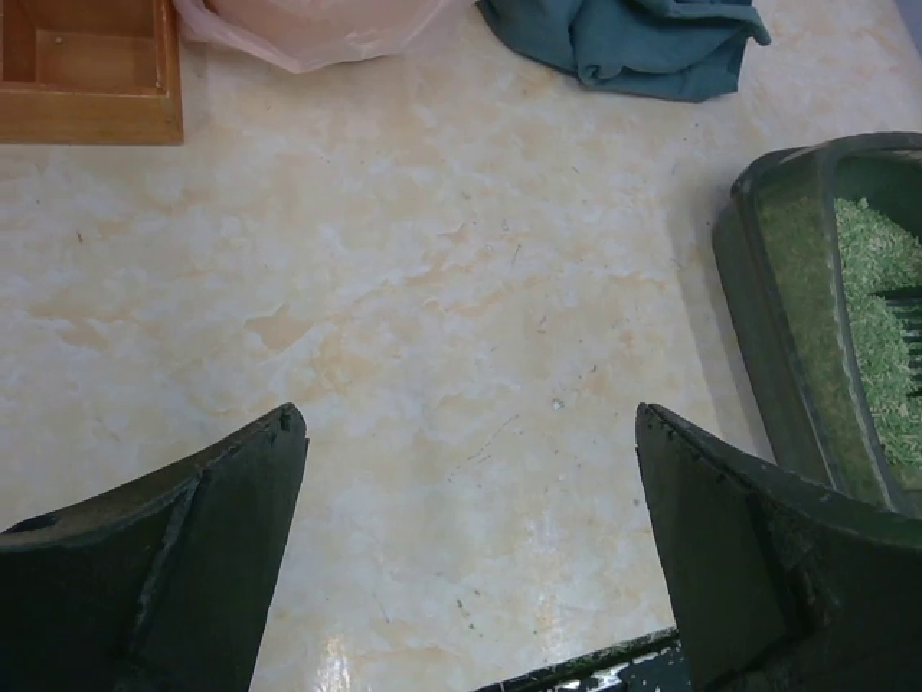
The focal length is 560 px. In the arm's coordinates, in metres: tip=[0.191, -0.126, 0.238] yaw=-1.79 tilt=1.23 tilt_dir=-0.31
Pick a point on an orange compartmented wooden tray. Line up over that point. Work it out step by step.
Orange compartmented wooden tray: at (88, 65)
Where the gripper would land: (379, 496)
Error right in the picture ≈ -0.218 m
Error up in the picture ≈ 0.276 m
Picture right, in the arm's axes = (cos(yaw), sin(yaw)) = (cos(-1.79), sin(-1.79)) = (-0.217, -0.976)
Picture up, in the arm's axes = (-sin(yaw), cos(yaw)) = (0.976, -0.217)
Move = error right · picture right + error up · picture up = -0.218 · (-0.217, -0.976) + 0.276 · (0.976, -0.217) = (0.317, 0.153) m
Goal = tip + move = (0.191, -0.126) + (0.317, 0.153) = (0.508, 0.027) m
Length of the move = √(0.317² + 0.153²) = 0.352 m
Lined up to begin with (within 0.02 m)? 0.352 ≥ 0.02, so no
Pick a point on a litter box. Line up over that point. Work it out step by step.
Litter box: at (775, 237)
Where the gripper would land: (379, 496)
Error right in the picture ≈ 0.274 m
Error up in the picture ≈ 0.187 m
Picture right, in the arm's axes = (cos(yaw), sin(yaw)) = (cos(-1.79), sin(-1.79)) = (-0.217, -0.976)
Picture up, in the arm's axes = (-sin(yaw), cos(yaw)) = (0.976, -0.217)
Move = error right · picture right + error up · picture up = 0.274 · (-0.217, -0.976) + 0.187 · (0.976, -0.217) = (0.123, -0.308) m
Goal = tip + move = (0.191, -0.126) + (0.123, -0.308) = (0.314, -0.434) m
Length of the move = √(0.123² + (-0.308)²) = 0.332 m
Lined up to begin with (within 0.02 m)? 0.332 ≥ 0.02, so no
